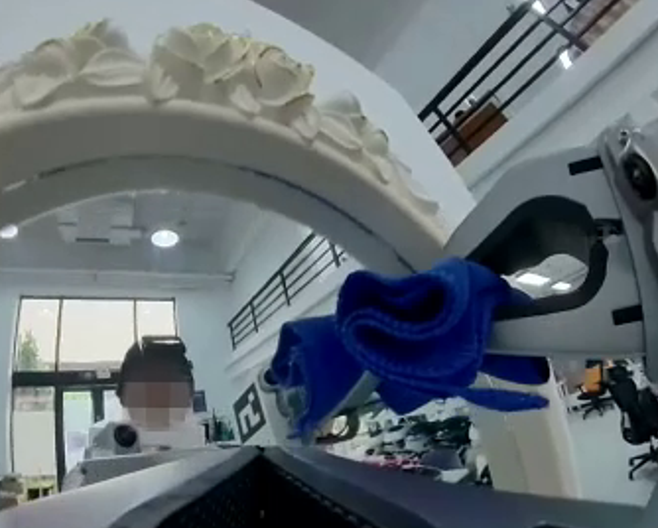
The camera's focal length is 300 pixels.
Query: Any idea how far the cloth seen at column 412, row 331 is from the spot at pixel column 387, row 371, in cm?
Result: 1.9
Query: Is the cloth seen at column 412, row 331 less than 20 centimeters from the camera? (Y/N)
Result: Y
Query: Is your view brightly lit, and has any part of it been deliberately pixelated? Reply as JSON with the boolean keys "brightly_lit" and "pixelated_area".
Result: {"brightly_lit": true, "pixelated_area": true}
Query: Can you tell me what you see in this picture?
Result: A folded blue cloth is held by a gripper in front of an ornate white mirror frame, with the mirror reflecting a person with a blurred face in a bright indoor space with large windows.
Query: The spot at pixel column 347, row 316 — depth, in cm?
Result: 12.3
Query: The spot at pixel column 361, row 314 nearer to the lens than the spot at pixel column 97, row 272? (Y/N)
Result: Y
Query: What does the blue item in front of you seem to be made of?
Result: It seems to be made of soft fabric.
